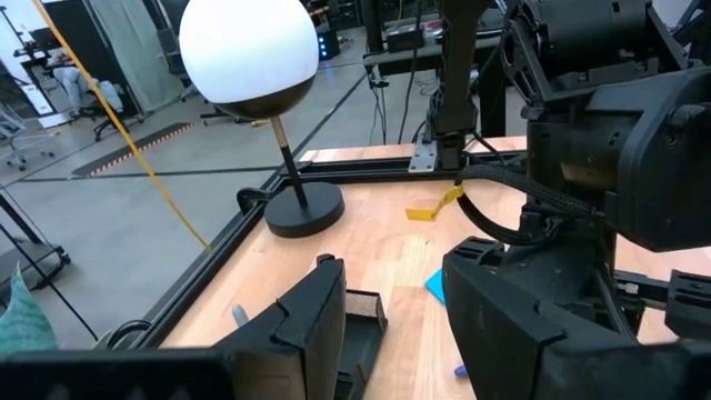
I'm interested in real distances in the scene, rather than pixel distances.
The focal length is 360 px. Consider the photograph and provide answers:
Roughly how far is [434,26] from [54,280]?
272.3 cm

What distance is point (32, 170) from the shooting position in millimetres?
4486

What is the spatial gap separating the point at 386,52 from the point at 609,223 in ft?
3.64

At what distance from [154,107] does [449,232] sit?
654.2cm

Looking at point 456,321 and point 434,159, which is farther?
point 434,159

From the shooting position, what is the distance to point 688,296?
0.21m

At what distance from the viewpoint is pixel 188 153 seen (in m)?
3.94

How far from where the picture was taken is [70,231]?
9.476 ft

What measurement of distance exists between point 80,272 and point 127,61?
4343 millimetres

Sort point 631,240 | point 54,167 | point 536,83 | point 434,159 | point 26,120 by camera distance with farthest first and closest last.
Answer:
point 26,120 → point 54,167 → point 434,159 → point 536,83 → point 631,240

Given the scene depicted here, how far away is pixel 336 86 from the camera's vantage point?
16.749 ft

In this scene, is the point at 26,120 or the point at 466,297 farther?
the point at 26,120

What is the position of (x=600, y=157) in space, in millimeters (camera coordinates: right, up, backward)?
(116, 22, -171)

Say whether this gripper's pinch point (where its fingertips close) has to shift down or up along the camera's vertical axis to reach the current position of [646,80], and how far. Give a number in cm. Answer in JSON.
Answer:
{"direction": "up", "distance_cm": 7.4}

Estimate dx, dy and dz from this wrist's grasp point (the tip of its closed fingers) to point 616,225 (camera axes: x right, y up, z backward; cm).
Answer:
(10.7, 0.9, -5.3)

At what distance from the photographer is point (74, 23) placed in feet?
15.96

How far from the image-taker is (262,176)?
3077mm

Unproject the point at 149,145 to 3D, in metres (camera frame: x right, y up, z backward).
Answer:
(-2.648, 0.742, -4.523)

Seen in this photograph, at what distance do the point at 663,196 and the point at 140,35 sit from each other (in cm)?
690.3

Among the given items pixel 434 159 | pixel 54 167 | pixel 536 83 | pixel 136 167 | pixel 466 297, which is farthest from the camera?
pixel 54 167

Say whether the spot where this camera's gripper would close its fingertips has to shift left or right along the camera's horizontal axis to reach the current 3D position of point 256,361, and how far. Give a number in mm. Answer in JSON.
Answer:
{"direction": "left", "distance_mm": 22}

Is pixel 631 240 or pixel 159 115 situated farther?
pixel 159 115

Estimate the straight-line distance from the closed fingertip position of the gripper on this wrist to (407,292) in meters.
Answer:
0.39

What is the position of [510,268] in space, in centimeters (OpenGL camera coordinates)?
(9.5, -4.1, -22.4)

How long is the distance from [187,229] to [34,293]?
0.96 meters

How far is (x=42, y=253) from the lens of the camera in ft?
7.70

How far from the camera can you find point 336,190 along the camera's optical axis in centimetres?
71.2
